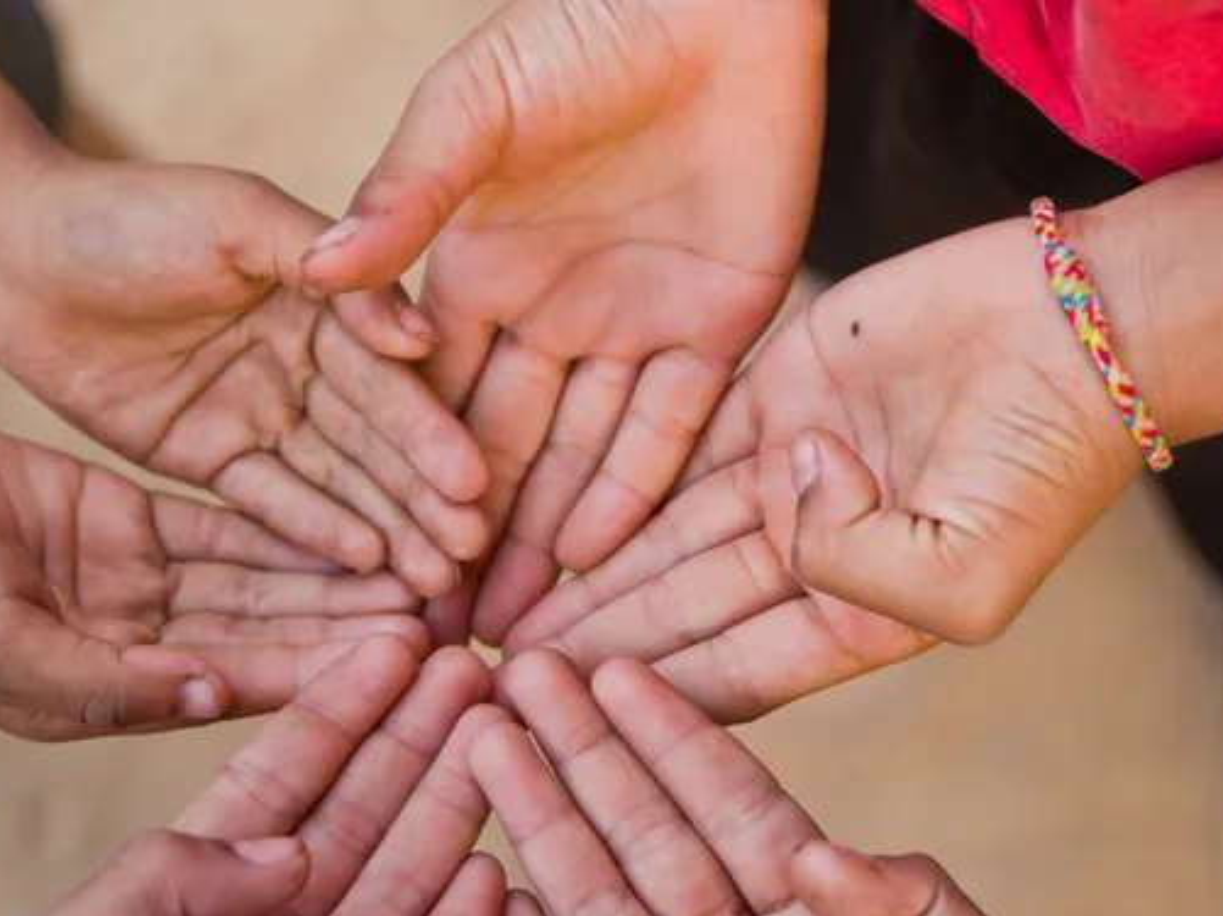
| the surface at (628,8) ↔ the beaded bracelet located at (1094,330) distance | 127 mm |
| more distant: the beaded bracelet located at (1094,330) or the surface at (850,20) | the surface at (850,20) |
| depth to the surface at (628,8) | 488 mm |
| depth at the surface at (838,360) | 478 mm |
| the surface at (1219,497) distance from the surface at (838,360) | 134 mm |
| distance camera to the surface at (1219,497) | 559 mm |
